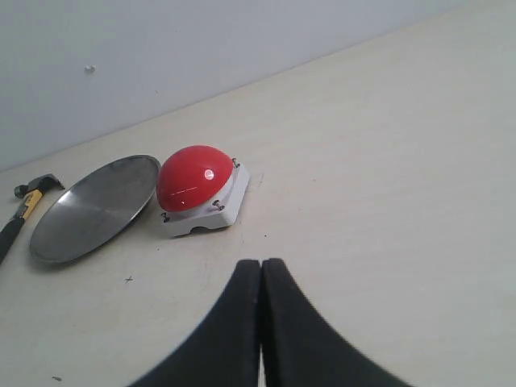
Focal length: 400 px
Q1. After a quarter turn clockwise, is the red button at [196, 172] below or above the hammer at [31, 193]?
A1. below

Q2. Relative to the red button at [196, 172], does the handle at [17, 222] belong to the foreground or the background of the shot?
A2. the background

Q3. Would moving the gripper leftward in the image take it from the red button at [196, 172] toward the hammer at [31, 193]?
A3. yes

